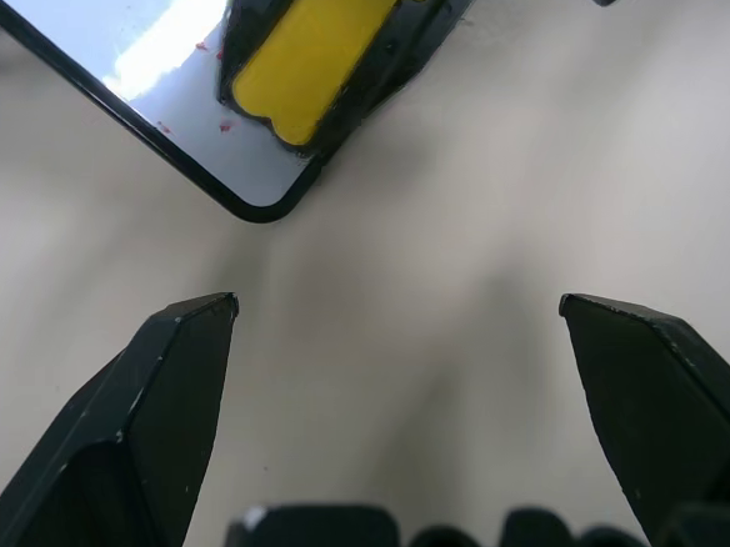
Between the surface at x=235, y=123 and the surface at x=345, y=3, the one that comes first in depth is the surface at x=345, y=3.
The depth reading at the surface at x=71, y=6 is 4.7 in.
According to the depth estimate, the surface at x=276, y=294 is 5.7 in from the camera.
